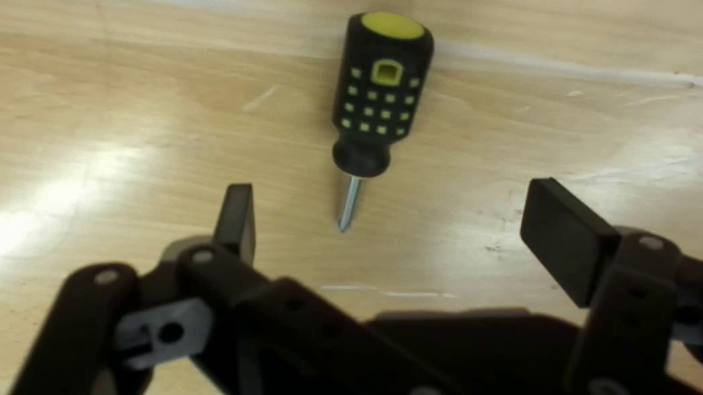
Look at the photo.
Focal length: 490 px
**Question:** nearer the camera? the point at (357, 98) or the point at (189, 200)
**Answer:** The point at (357, 98)

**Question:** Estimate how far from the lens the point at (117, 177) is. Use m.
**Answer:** 0.226 meters

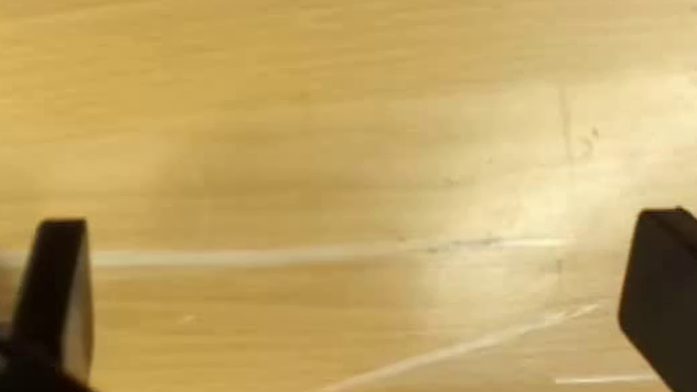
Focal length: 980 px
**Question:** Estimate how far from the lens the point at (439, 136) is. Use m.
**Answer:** 0.225 meters

